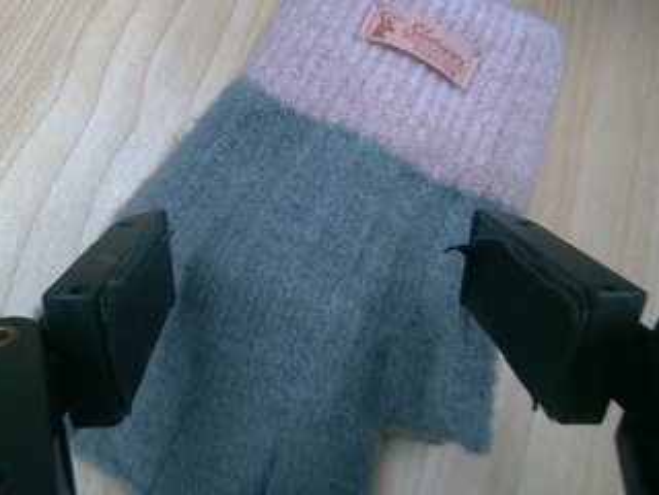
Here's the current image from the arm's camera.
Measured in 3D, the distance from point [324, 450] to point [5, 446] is 6.4 centimetres.
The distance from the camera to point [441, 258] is 11.4 centimetres.
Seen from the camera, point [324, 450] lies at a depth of 9.6 centimetres.
